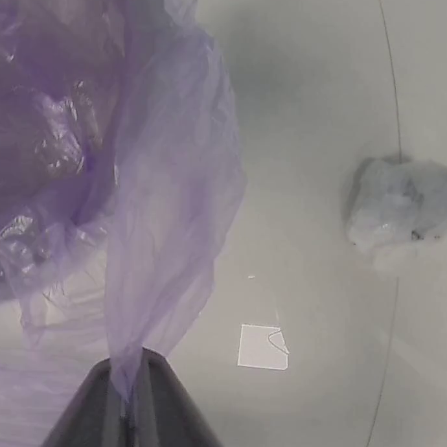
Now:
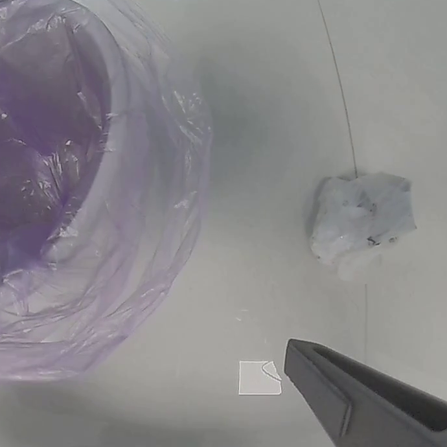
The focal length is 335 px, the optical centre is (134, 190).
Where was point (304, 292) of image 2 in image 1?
[334, 279]
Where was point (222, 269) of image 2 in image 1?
[250, 247]
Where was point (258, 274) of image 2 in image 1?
[288, 255]
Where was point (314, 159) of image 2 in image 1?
[357, 136]
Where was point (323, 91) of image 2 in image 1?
[372, 62]
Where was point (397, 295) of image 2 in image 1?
[428, 290]
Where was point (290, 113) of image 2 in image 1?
[335, 83]
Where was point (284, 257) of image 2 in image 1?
[317, 240]
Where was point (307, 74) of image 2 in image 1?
[355, 43]
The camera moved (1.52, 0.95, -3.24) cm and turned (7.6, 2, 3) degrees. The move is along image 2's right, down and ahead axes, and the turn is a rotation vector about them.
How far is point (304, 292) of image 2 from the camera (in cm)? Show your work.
Match in image 1: (334, 279)
Lens distortion: too large to triangulate
Estimated depth ≈ 33.1 cm
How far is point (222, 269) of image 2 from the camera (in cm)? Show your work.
Match in image 1: (250, 247)
Lens distortion: too large to triangulate
Estimated depth ≈ 36.0 cm
